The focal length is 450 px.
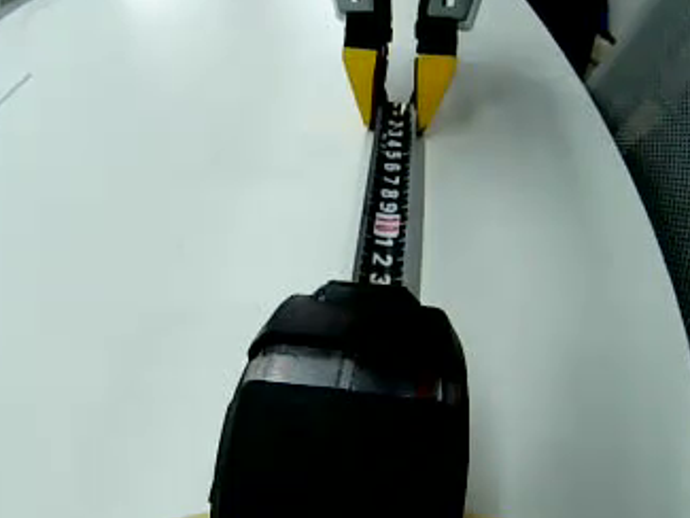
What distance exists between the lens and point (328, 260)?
200mm

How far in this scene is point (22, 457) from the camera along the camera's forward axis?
0.141 metres

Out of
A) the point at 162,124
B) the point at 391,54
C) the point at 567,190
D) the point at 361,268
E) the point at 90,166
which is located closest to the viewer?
the point at 361,268

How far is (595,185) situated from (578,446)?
0.507 feet

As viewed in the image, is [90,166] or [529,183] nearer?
[529,183]

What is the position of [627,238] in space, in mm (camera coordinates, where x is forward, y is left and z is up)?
(204, -147, 13)

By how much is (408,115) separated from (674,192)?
177 mm

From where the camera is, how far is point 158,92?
32.0cm

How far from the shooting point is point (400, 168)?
0.233 meters

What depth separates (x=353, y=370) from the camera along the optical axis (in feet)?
0.227

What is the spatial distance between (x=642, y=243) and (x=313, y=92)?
22.7cm

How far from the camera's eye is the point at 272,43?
36.3cm

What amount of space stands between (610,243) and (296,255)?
15.6cm

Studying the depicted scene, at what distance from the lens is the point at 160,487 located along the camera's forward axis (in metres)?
0.137

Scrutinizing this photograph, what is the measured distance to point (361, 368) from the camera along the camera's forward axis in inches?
2.74

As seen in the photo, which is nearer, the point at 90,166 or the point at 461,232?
the point at 461,232

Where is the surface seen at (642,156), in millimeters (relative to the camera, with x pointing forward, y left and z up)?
(269, -211, 78)

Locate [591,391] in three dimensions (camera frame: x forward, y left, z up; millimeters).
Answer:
(153, -97, -50)

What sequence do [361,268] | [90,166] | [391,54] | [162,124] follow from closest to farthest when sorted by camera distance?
[361,268] → [90,166] → [162,124] → [391,54]

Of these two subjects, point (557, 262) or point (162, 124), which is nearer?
point (557, 262)

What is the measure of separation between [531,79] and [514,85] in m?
0.023

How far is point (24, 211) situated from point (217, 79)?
0.173m

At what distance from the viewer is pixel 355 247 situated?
204 millimetres
